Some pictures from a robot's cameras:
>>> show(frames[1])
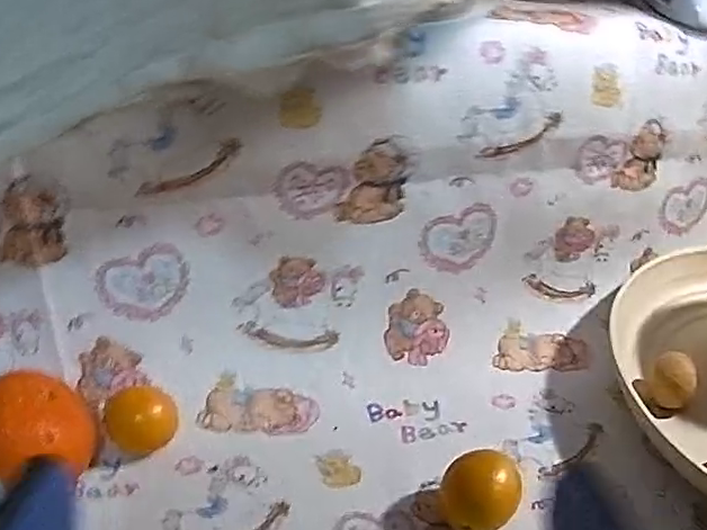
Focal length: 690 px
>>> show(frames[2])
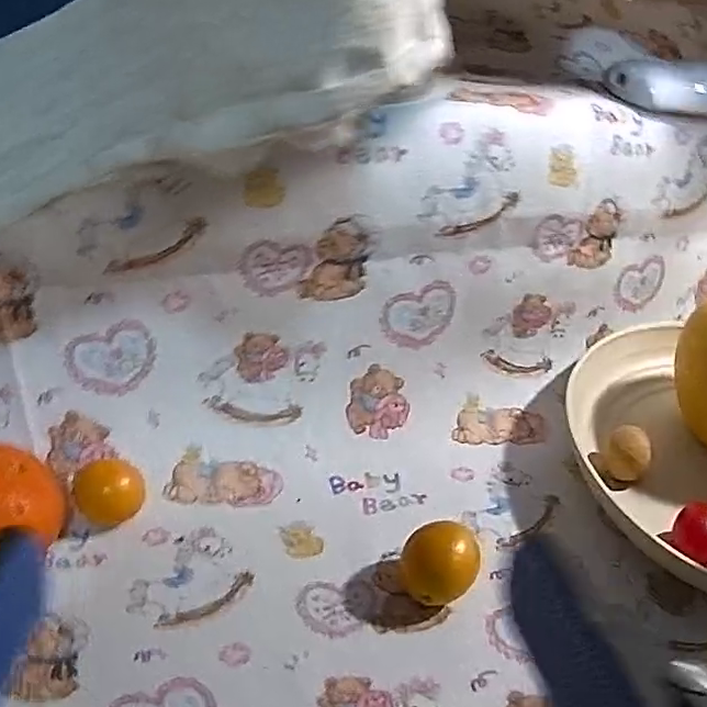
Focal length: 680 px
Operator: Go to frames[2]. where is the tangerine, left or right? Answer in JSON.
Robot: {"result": "left"}
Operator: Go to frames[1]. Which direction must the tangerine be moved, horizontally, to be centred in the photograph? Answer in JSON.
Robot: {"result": "right"}
